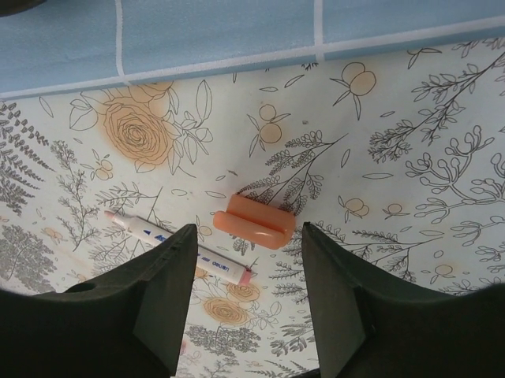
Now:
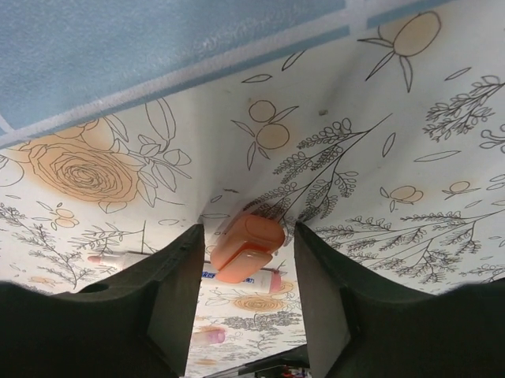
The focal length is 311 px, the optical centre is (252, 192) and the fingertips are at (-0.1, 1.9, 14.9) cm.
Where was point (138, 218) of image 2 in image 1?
[158, 183]
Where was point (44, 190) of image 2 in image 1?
[102, 141]
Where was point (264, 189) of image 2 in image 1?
[256, 177]
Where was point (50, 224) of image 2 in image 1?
[91, 172]
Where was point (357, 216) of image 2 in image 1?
[320, 220]
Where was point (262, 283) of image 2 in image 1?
[232, 283]
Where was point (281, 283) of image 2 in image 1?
[249, 286]
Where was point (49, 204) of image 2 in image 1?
[99, 153]
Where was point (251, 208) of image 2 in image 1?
[243, 193]
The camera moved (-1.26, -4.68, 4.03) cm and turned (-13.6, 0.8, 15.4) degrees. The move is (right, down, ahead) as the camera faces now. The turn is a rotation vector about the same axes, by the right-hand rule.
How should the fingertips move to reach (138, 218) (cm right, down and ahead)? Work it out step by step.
Match in image 1: (158, 183)
Lens distortion: small
Without the rotation = (158, 183) rotated by (13.6, -0.8, -15.4) degrees = (142, 135)
Disparity in y = 135 - 218 = -83 px
Pixels from centre = 135 - 192 = -57 px
Depth = (focal length * move down - pixels from centre * move ahead) / disparity = (311 * (-4.68) - (-57) * 4.03) / (-83) = (-1455.48 - (-229.71)) / (-83) = -1225.77 / (-83) = 14.8 cm
Right of the camera = (x - centre x) * depth / focal length = (138 - 252) * 14.8 / 311 = -5.4 cm
Down from the camera = (y - centre y) * depth / focal length = (218 - 192) * 14.8 / 311 = 1.2 cm
From the fingertips = (right, down, depth) - fingertips = (-5.4, 1.2, 14.8) - (-0.1, 1.9, 14.9) = (-5.3, -0.7, -0.1) cm
Is that point where the fingertips would close? no
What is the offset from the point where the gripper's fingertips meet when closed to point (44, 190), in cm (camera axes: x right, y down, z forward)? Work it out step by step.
Match in image 1: (102, 141)
Lens distortion: small
Without the rotation = (102, 141) rotated by (13.6, -0.8, -15.4) degrees = (69, 107)
Disparity in y = 107 - 190 = -83 px
Pixels from centre = 107 - 192 = -85 px
Depth = (focal length * move down - pixels from centre * move ahead) / disparity = (311 * (-4.68) - (-85) * 4.03) / (-83) = (-1455.48 - (-342.55)) / (-83) = -1112.93 / (-83) = 13.4 cm
Right of the camera ≈ -9.1 cm
Down from the camera ≈ -0.1 cm
From the fingertips = (right, down, depth) - fingertips = (-9.1, -0.1, 13.4) - (-0.1, 1.9, 14.9) = (-9.0, -2.0, -1.5) cm
Is that point where the fingertips would close? no
